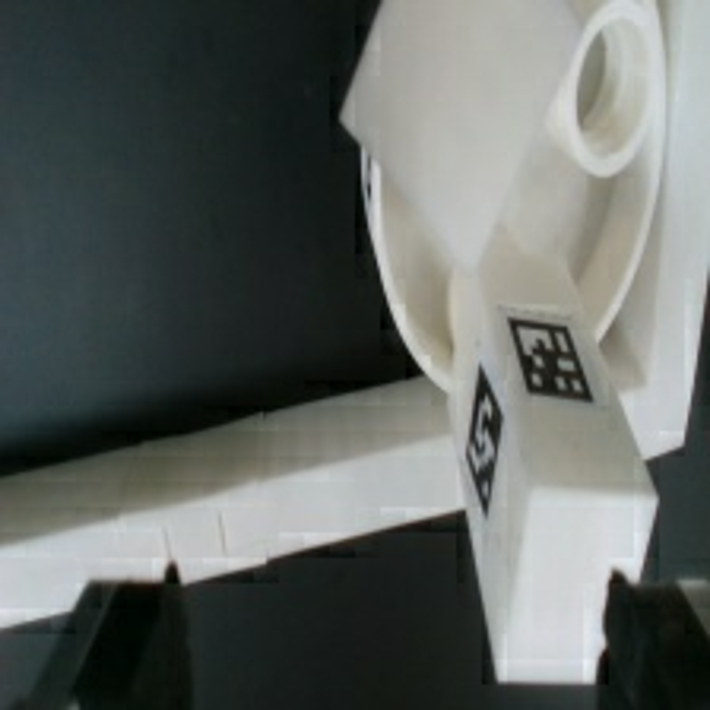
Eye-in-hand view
how far point (239, 33) from point (404, 74)
Answer in mm. Number only. -> 101
Point (419, 169) from point (667, 467), distance (mm)? Number only. -> 205
What distance separates point (660, 442) from the camera (mm)? Number only. -> 205
how much further back is point (667, 467) compared to point (14, 299)
Answer in mm. Number only. -> 52
